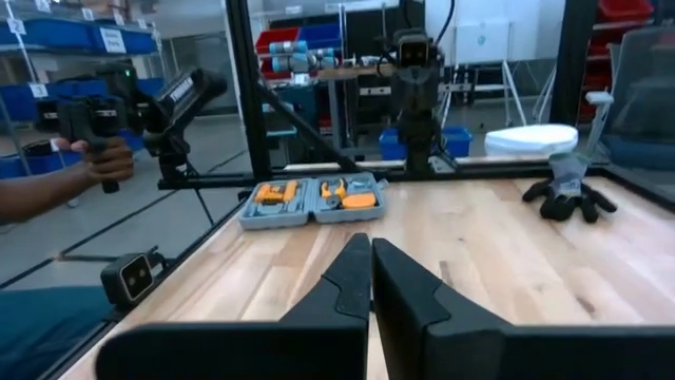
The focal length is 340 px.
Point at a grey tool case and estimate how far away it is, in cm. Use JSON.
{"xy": [266, 214], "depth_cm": 59.2}
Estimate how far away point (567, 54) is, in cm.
379.9
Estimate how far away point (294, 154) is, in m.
2.848
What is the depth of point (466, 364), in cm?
4.6
